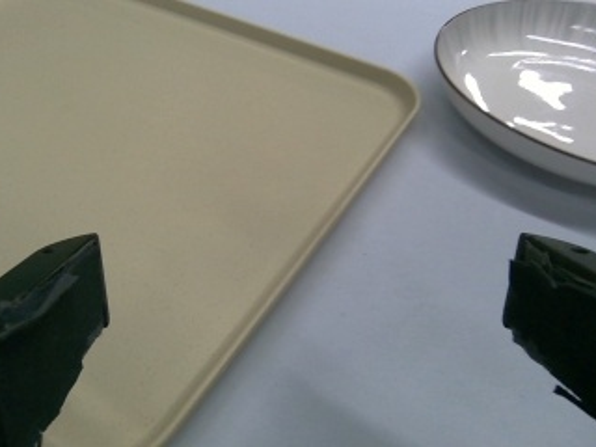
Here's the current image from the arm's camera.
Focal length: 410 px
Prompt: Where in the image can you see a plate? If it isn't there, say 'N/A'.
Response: (563, 88)

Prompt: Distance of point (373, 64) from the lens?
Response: 27.2 cm

